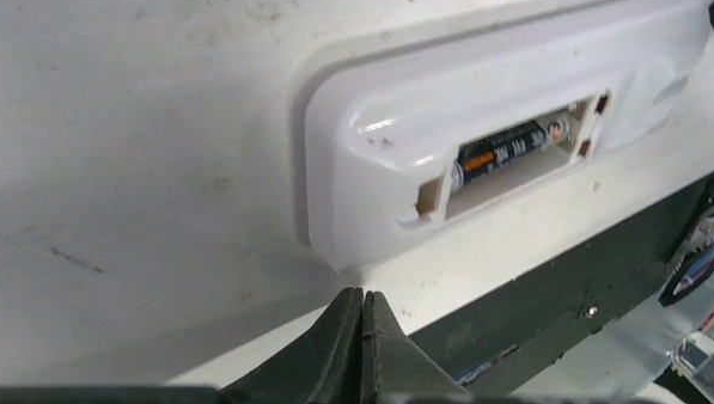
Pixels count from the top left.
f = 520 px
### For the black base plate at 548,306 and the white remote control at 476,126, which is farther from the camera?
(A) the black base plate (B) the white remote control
(A) the black base plate

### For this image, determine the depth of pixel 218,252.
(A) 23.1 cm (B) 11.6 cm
(B) 11.6 cm

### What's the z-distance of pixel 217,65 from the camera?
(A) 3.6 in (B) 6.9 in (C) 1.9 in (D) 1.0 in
(A) 3.6 in

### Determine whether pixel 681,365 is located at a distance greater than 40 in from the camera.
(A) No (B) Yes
(A) No

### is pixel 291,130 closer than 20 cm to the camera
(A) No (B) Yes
(B) Yes

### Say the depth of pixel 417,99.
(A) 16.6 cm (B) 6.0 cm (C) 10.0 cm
(C) 10.0 cm

